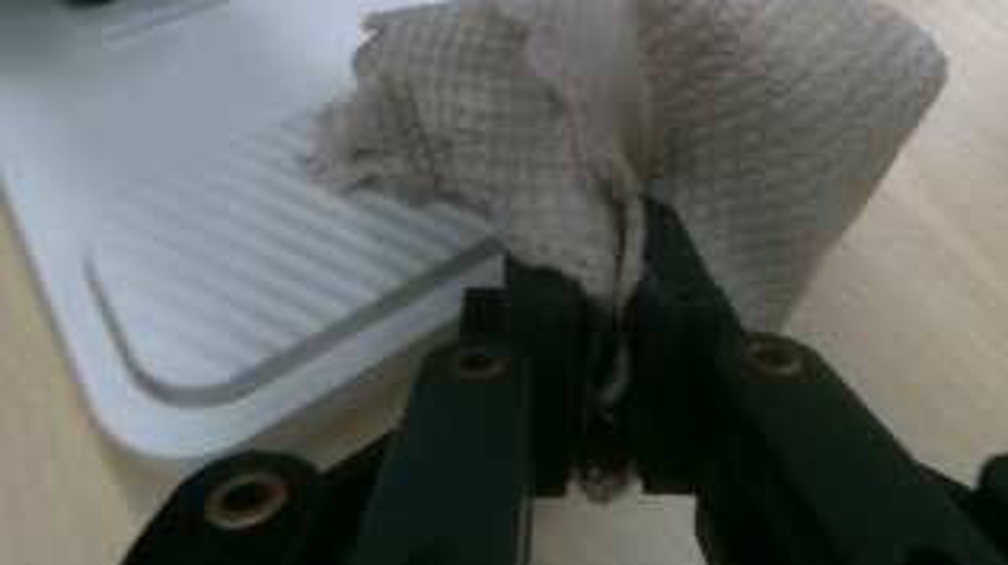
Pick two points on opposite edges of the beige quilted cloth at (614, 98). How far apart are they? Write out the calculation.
True size ≈ 6.2 cm
Edge pixels: (412, 9), (859, 206)
Apparent size = √((859 − 412)² + (206 − 9)²) = 488 px
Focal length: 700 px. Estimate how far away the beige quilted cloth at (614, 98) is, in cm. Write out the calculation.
Distance from the camera = focal length × true size / apparent size = 700 × 6.2 / 488 = 8.9 cm
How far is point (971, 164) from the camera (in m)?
0.160
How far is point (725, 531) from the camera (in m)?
0.068
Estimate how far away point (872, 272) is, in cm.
14.1
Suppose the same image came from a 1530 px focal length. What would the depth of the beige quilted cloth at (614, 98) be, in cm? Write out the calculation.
Distance from the camera = focal length × true size / apparent size = 1530 × 6.2 / 488 = 19.4 cm
